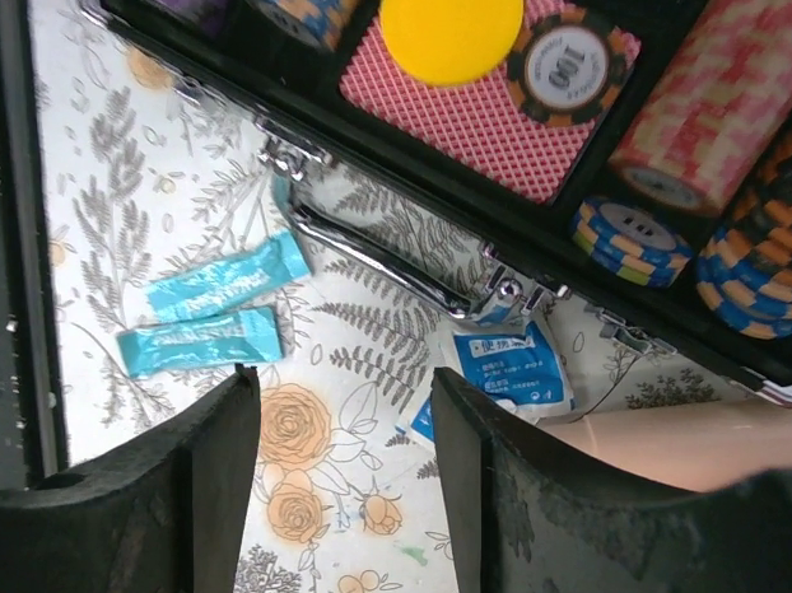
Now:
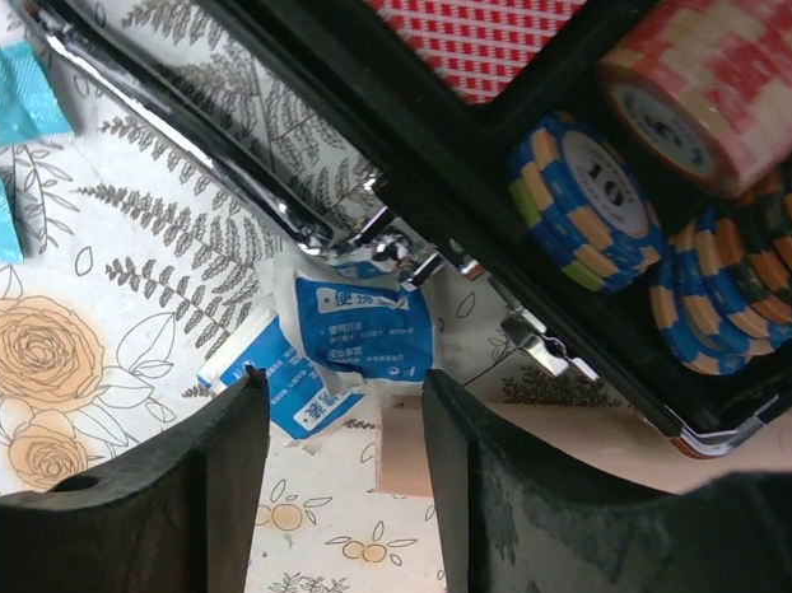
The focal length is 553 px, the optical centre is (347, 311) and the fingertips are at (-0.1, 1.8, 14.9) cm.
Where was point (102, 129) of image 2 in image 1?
[325, 270]
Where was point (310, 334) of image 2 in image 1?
[469, 372]
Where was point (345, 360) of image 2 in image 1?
[498, 390]
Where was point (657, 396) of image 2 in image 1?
[732, 359]
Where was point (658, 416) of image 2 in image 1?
[742, 376]
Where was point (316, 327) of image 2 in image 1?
[473, 367]
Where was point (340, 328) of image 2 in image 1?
[490, 366]
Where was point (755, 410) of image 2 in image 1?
out of view
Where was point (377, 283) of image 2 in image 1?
[509, 329]
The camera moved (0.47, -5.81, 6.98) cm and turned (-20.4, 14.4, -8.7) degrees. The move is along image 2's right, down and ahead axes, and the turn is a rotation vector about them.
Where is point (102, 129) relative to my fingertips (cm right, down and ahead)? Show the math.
Match in image 1: (325, 270)
Lens distortion: small
Without the rotation = (325, 270) rotated by (20.4, -14.4, 8.7) degrees = (195, 35)
Shift in y = 35 - 129 = -94 px
Pixels from centre = 35 - 311 = -276 px
Depth = (focal length · move down - pixels from centre · move ahead) / shift = (553 · (-5.81) - (-276) · 6.98) / (-94) = (-3212.93 - (-1926.48)) / (-94) = -1286.45 / (-94) = 13.7 cm
Right of the camera = (x - centre x) · depth / focal length = (102 - 347) · 13.7 / 553 = -6.1 cm
Down from the camera = (y - centre y) · depth / focal length = (129 - 311) · 13.7 / 553 = -4.5 cm
Offset = (right, down, depth) - fingertips = (-6.1, -4.5, 13.7) - (-0.1, 1.8, 14.9) = (-6.0, -6.3, -1.2) cm
Would the fingertips close on that exact spot? no
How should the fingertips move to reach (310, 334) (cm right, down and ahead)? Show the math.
Match in image 1: (469, 372)
Lens distortion: small
Without the rotation = (469, 372) rotated by (20.4, -14.4, 8.7) degrees = (333, 180)
Shift in y = 180 - 334 = -154 px
Pixels from centre = 180 - 311 = -131 px
Depth = (focal length · move down - pixels from centre · move ahead) / shift = (553 · (-5.81) - (-131) · 6.98) / (-154) = (-3212.93 - (-914.38)) / (-154) = -2298.55 / (-154) = 14.9 cm
Right of the camera = (x - centre x) · depth / focal length = (310 - 347) · 14.9 / 553 = -1.0 cm
Down from the camera = (y - centre y) · depth / focal length = (334 - 311) · 14.9 / 553 = 0.6 cm
Offset = (right, down, depth) - fingertips = (-1.0, 0.6, 14.9) - (-0.1, 1.8, 14.9) = (-0.9, -1.2, 0.0) cm
Would the fingertips close on that exact spot? maybe
